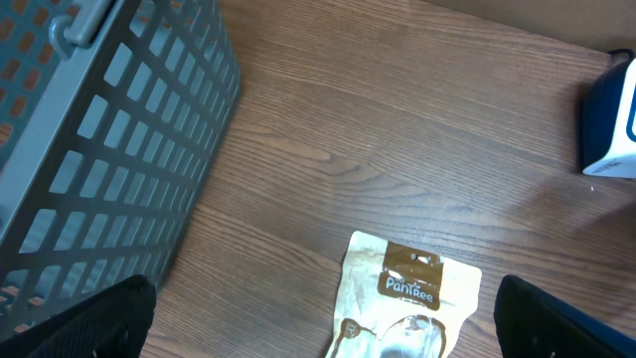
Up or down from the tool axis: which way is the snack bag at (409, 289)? Move down.
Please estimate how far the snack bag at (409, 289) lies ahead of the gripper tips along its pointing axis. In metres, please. That'd be 0.201 metres.
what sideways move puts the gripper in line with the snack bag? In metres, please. My estimate is 0.102 metres to the right.
